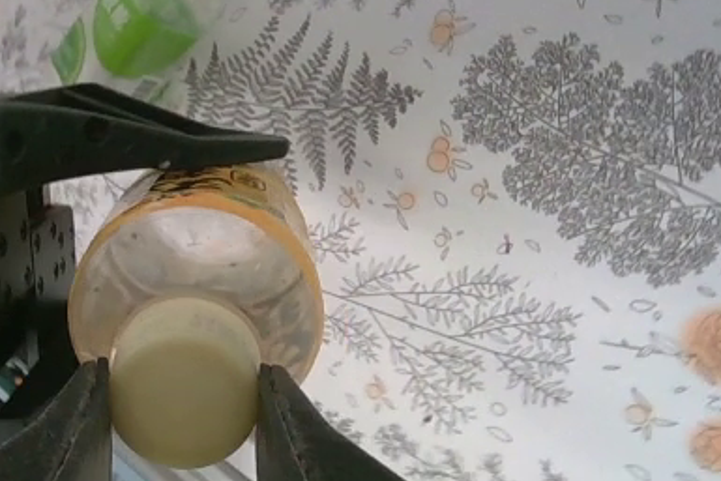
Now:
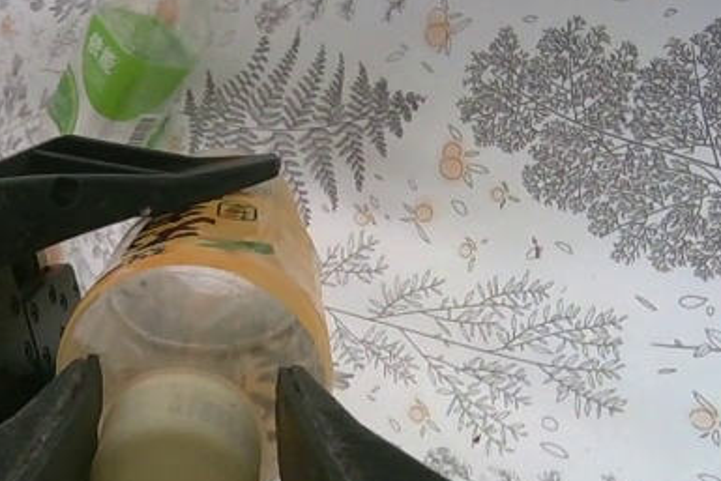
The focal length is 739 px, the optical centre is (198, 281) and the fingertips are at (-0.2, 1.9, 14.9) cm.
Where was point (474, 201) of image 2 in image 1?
[455, 194]
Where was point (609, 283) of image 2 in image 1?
[569, 282]
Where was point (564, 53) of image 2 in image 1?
[557, 65]
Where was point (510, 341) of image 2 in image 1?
[471, 329]
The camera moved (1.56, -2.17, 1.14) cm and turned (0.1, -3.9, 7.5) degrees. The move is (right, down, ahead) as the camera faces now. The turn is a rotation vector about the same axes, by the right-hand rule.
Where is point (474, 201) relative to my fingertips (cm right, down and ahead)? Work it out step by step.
In image 1: (455, 194)
Lens distortion: small
Corrected for the turn = (455, 194) rotated by (-0.1, 3.9, -7.5) degrees = (499, 156)
Shift in y = 156 - 201 = -45 px
Pixels from centre = 156 - 281 = -125 px
Depth = (focal length * move down - pixels from centre * move ahead) / shift = (739 * (-2.17) - (-125) * 1.14) / (-45) = (-1603.63 - (-142.5)) / (-45) = -1461.13 / (-45) = 32.5 cm
Right of the camera = (x - centre x) * depth / focal length = (474 - 198) * 32.5 / 739 = 12.1 cm
Down from the camera = (y - centre y) * depth / focal length = (201 - 281) * 32.5 / 739 = -3.5 cm
Offset = (right, down, depth) - fingertips = (12.1, -3.5, 32.5) - (-0.2, 1.9, 14.9) = (12.3, -5.4, 17.6) cm
If I closed now, would that point be between the fingertips? no
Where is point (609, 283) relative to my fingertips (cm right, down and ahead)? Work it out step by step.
In image 1: (569, 282)
Lens distortion: small
Corrected for the turn = (569, 282) rotated by (-0.1, 3.9, -7.5) degrees = (631, 230)
Shift in y = 230 - 283 = -53 px
Pixels from centre = 230 - 281 = -51 px
Depth = (focal length * move down - pixels from centre * move ahead) / shift = (739 * (-2.17) - (-51) * 1.14) / (-53) = (-1603.63 - (-58.14)) / (-53) = -1545.49 / (-53) = 29.2 cm
Right of the camera = (x - centre x) * depth / focal length = (609 - 198) * 29.2 / 739 = 16.2 cm
Down from the camera = (y - centre y) * depth / focal length = (283 - 281) * 29.2 / 739 = 0.1 cm
Offset = (right, down, depth) - fingertips = (16.2, 0.1, 29.2) - (-0.2, 1.9, 14.9) = (16.4, -1.8, 14.3) cm
If I closed now, would that point be between the fingertips? no
